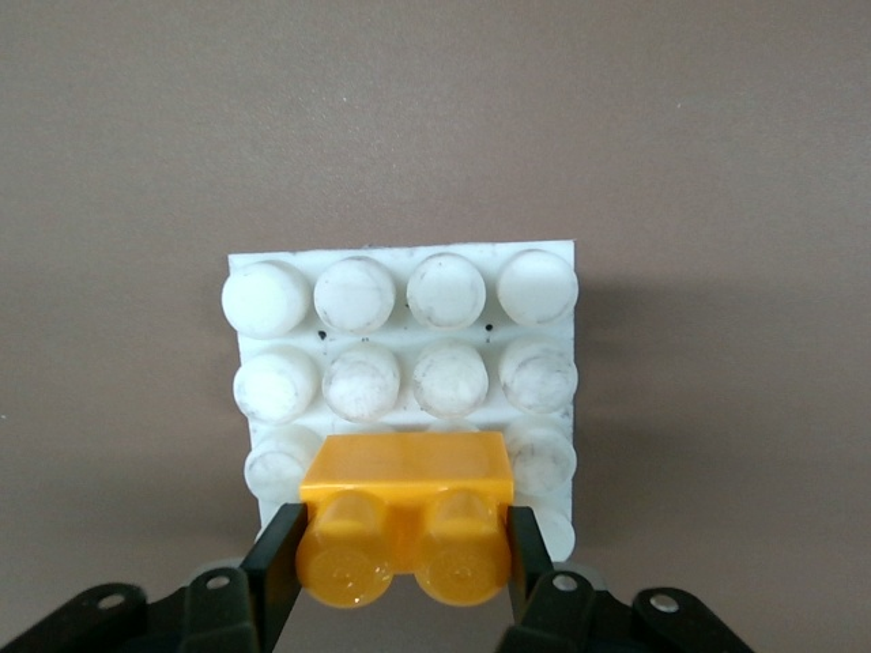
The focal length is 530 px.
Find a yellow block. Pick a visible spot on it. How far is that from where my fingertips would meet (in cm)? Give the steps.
Where the fingertips would meet: pixel (406, 531), depth ≈ 16.4 cm
Yellow block: pixel (400, 502), depth ≈ 14.8 cm
Ahead = object depth - fingertip depth = 14.8 - 16.4 = -1.6 cm
Right of the fingertips ≈ -0.1 cm
Down from the fingertips ≈ -1.4 cm
Total distance = √(ahead² + right² + down²) = √((-1.6)² + (-0.1)² + (-1.4)²) = 2.1 cm
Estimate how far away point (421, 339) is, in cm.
19.2
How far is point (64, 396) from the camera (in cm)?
20.7
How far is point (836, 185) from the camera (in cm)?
19.2
